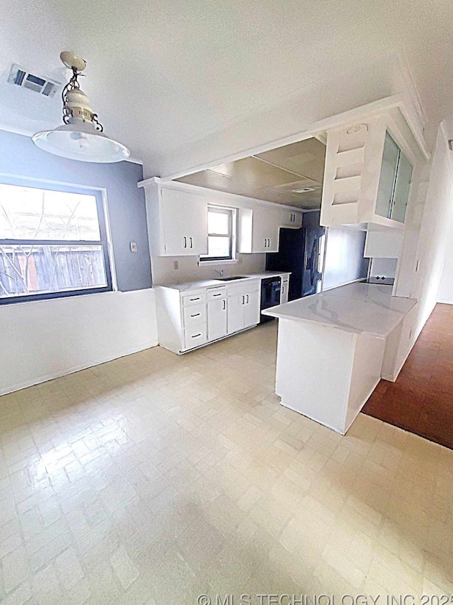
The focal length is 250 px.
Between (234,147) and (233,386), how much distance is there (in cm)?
226

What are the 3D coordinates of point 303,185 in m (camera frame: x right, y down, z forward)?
(1.03, -1.55, 3.40)

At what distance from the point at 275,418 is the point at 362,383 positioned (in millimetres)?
832

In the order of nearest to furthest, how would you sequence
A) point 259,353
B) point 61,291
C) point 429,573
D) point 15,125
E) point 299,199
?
point 429,573 → point 15,125 → point 61,291 → point 259,353 → point 299,199

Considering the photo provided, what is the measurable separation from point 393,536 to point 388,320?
4.15 ft

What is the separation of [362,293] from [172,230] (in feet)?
8.13

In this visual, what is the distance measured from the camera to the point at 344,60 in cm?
145

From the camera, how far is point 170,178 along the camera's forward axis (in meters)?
2.97

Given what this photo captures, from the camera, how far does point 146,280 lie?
3567mm

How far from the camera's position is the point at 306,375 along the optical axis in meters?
2.15

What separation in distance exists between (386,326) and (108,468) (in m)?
2.13

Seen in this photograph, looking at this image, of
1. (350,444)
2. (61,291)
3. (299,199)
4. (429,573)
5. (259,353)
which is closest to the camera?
(429,573)

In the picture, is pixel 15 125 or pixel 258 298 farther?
pixel 258 298

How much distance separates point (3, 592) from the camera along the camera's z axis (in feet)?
3.57

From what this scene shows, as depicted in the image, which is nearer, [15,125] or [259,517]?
[259,517]

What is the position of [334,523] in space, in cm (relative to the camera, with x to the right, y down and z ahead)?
(58, 119, 134)

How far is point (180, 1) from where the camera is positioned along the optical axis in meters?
1.14

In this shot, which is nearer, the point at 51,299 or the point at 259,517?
the point at 259,517

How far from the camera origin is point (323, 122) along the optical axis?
5.51ft

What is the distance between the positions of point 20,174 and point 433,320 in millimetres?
6730

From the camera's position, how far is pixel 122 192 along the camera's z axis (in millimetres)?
3186

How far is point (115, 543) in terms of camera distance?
127cm

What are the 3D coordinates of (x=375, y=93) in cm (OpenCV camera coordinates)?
(87, -122, 150)
